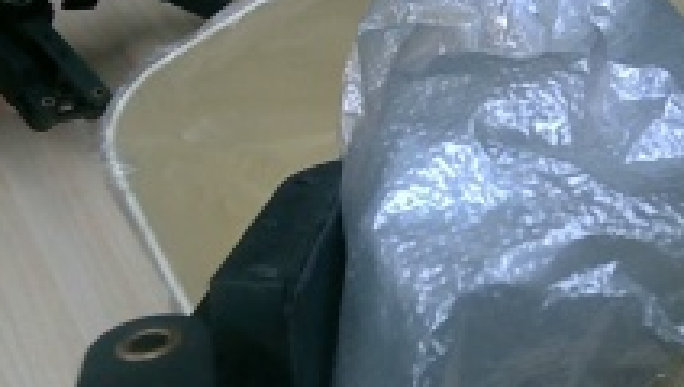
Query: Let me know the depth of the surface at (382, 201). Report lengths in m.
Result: 0.076 metres
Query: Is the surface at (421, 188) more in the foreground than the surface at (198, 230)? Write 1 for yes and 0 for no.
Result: 1
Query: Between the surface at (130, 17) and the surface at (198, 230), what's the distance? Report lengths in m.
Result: 0.280 metres
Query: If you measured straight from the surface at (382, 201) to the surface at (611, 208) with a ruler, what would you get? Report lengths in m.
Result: 0.024 metres
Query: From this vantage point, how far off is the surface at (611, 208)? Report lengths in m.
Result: 0.069 metres
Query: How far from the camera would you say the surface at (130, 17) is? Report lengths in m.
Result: 0.438 metres
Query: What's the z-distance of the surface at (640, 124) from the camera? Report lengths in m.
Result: 0.074 metres
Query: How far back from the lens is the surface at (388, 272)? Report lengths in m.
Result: 0.073 metres
